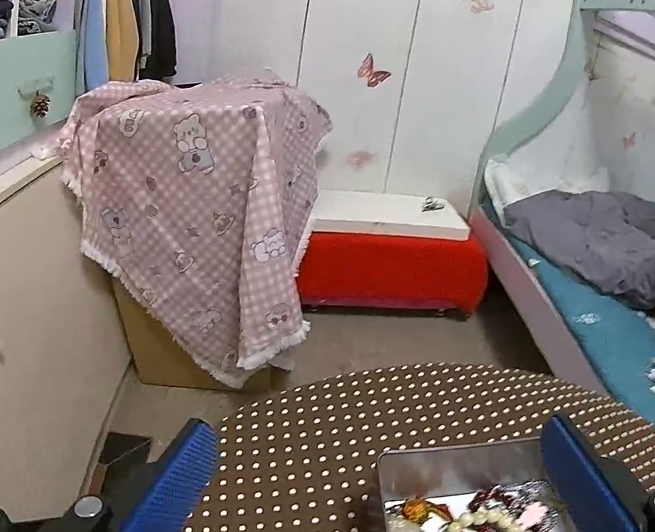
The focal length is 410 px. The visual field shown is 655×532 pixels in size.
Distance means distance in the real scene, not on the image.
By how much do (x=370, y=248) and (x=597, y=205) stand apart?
865mm

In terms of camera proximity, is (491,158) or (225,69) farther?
(491,158)

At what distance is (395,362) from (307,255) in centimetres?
47.2

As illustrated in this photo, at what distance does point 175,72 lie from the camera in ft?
4.112

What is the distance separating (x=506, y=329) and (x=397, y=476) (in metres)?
1.496

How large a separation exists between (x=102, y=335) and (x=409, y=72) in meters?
1.355

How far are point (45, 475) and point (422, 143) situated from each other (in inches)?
64.17

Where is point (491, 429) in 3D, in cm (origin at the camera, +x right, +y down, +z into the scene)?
(13.0, 13.0, 28.9)

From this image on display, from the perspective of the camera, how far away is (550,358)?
3.197 ft

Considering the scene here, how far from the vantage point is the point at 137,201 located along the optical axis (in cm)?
87.7

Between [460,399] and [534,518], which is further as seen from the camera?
[460,399]

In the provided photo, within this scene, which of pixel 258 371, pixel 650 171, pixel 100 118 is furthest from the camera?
pixel 650 171

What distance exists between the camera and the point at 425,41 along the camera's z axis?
1.339 m

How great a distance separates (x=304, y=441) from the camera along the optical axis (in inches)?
10.98

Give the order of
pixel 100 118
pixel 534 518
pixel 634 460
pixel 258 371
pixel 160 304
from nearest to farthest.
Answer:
pixel 534 518, pixel 634 460, pixel 100 118, pixel 160 304, pixel 258 371

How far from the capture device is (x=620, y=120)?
1.415 meters

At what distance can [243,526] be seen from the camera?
0.217 metres

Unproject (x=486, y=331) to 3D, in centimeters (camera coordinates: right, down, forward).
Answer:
(62.5, 25.4, 151.3)

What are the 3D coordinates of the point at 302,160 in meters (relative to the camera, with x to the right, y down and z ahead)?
(-0.082, -0.331, 1.258)

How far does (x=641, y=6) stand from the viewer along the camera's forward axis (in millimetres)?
814

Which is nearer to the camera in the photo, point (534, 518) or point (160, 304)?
point (534, 518)

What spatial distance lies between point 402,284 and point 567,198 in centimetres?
72.2

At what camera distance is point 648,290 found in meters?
0.905
